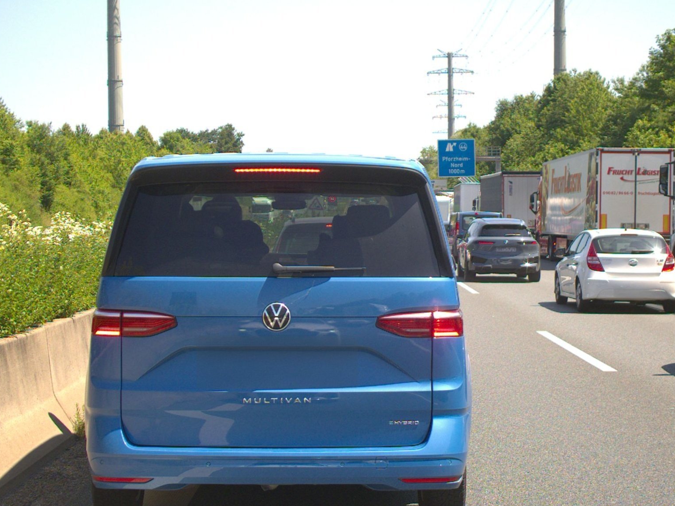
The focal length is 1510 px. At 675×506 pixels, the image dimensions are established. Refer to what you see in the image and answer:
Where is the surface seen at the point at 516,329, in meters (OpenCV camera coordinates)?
(2.67, 1.13, 22.55)

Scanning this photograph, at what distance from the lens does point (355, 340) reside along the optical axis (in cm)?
693

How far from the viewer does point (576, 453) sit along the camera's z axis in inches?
411

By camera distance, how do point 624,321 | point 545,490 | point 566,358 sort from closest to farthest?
1. point 545,490
2. point 566,358
3. point 624,321

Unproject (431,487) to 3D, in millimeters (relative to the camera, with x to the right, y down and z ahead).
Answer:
(432, 1071, 6945)

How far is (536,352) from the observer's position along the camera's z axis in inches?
729

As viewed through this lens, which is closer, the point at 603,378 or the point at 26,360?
the point at 26,360

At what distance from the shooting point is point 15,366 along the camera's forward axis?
30.5 ft

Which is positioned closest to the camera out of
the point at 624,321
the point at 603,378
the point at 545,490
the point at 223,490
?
the point at 223,490

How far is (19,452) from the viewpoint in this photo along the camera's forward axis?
882 cm

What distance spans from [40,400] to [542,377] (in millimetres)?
7084

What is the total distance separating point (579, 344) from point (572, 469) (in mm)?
10229

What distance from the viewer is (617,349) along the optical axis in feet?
62.5

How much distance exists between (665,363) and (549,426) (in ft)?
18.8

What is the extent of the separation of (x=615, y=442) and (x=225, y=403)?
480 cm

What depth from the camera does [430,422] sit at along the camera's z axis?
6.96m

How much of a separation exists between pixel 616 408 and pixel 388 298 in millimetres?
6377

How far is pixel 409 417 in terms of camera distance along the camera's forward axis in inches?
274

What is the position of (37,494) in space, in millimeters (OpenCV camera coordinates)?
(-1706, 1366, 8594)

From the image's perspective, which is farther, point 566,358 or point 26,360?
point 566,358

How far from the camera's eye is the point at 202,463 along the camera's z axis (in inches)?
273

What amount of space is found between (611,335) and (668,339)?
44.3 inches

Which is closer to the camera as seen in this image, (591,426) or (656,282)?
(591,426)
